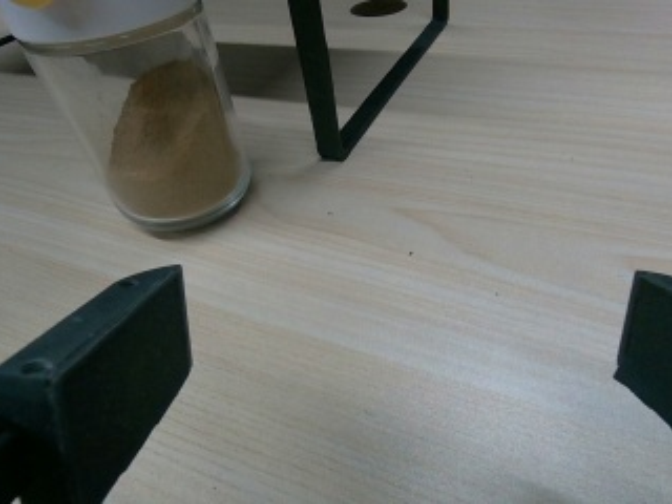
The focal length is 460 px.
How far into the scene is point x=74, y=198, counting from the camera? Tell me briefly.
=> 24.0 centimetres, roughly.
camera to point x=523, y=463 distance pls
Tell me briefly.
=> Approximately 11.5 centimetres.
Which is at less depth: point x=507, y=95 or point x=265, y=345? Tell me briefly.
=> Point x=265, y=345 is in front.
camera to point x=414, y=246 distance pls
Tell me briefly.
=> Its depth is about 18.0 centimetres.
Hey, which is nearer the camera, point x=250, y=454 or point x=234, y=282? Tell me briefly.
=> That would be point x=250, y=454.
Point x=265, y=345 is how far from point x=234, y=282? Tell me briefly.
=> Looks like 3.5 centimetres.
